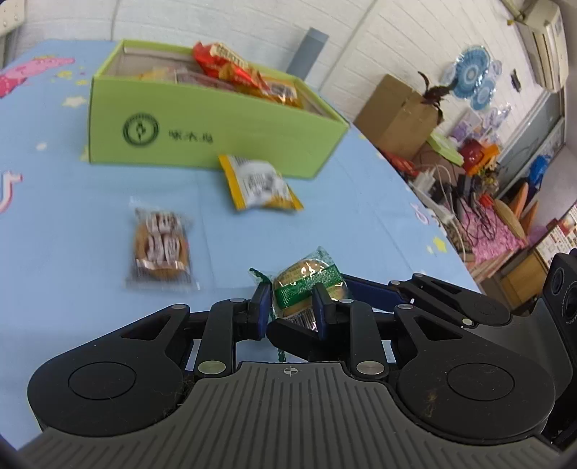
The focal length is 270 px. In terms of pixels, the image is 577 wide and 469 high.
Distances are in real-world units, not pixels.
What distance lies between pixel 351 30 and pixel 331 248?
0.753 meters

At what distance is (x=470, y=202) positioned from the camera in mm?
1159

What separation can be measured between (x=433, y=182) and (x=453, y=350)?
35.58 inches

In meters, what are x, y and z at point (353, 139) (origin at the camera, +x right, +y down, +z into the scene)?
(0.136, -0.199, 0.587)

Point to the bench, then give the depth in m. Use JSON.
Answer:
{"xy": [72, 231], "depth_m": 0.156}

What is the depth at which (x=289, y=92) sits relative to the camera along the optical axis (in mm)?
346

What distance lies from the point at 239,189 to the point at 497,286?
2826 millimetres

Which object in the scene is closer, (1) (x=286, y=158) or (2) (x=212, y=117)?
(2) (x=212, y=117)

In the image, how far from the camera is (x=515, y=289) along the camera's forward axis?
6.310ft

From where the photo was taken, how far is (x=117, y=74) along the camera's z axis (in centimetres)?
25.7

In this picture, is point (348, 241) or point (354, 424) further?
point (348, 241)

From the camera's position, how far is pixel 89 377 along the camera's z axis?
46 millimetres

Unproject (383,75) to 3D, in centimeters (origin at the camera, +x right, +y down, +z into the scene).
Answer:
(32.8, -55.7, 84.5)

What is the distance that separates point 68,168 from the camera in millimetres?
185

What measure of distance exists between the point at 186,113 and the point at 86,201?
0.394 feet

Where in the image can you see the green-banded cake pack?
(307, 284)

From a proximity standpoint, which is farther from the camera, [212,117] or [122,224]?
[212,117]

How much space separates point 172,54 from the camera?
0.281m

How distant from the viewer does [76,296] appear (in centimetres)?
13.1
